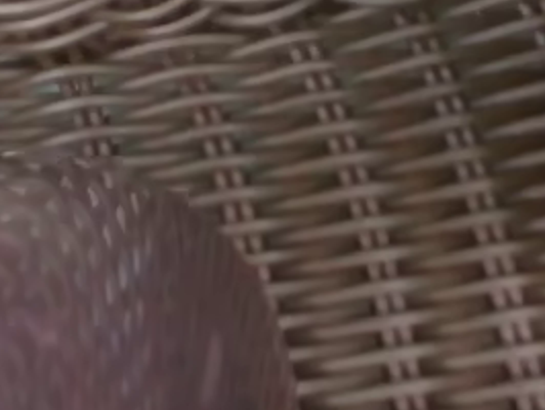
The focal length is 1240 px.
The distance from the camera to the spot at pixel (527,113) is 0.223 m.
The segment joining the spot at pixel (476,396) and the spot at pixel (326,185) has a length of 0.044 m.
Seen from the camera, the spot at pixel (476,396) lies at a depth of 0.215 m.
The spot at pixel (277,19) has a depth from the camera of 0.225 m.
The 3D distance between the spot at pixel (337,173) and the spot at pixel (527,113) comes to 0.036 m.
